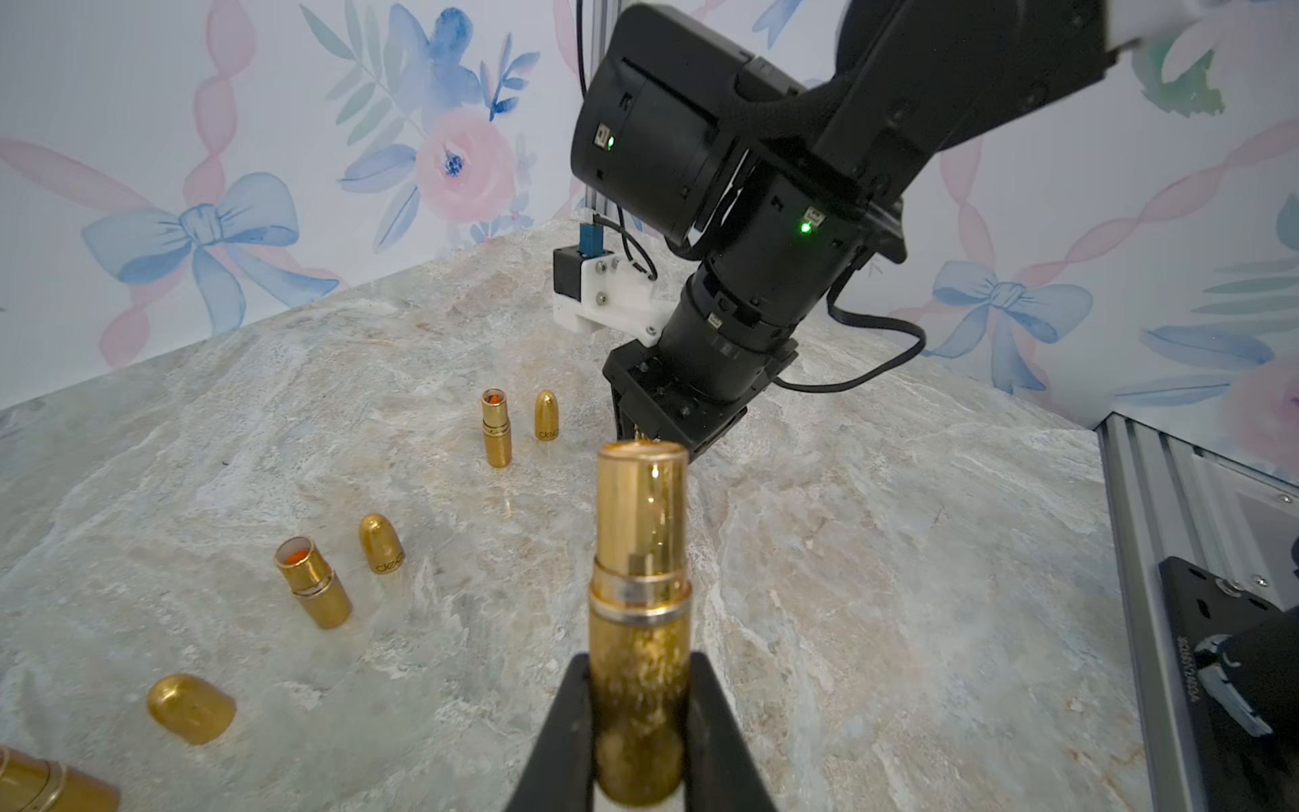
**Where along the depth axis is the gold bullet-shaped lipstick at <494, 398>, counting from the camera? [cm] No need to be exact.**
Estimated at 31 cm.

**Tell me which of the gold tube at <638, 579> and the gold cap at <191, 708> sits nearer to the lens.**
The gold tube is in front.

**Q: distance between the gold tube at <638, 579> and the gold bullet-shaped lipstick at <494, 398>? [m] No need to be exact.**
Looks like 0.26 m.

